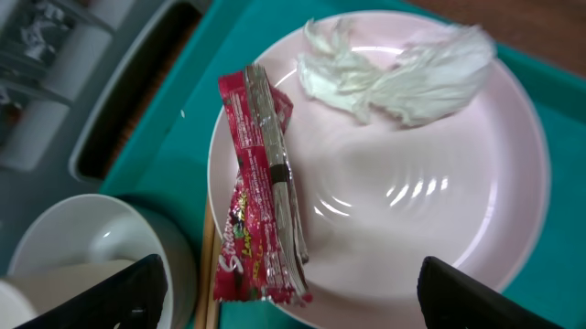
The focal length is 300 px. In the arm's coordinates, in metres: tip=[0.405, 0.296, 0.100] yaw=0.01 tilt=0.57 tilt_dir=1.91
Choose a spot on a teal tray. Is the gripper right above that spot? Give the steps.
Teal tray: at (157, 174)
Going straight down, the gripper lands at: (322, 234)
Offset right in the picture ≈ -0.127 m
Offset up in the picture ≈ 0.041 m
Picture right, in the arm's axes = (cos(yaw), sin(yaw)) = (cos(0.01), sin(0.01)) = (1.000, 0.010)
Picture up, in the arm's axes = (-sin(yaw), cos(yaw)) = (-0.010, 1.000)
Move = offset right × picture right + offset up × picture up = -0.127 × (1.000, 0.010) + 0.041 × (-0.010, 1.000) = (-0.127, 0.040) m
Target = tip + move = (0.405, 0.296) + (-0.127, 0.040) = (0.278, 0.336) m
Length of the move = √((-0.127)² + 0.040²) = 0.133 m
Lined up (within 0.02 m)? 0.133 ≥ 0.02, so no
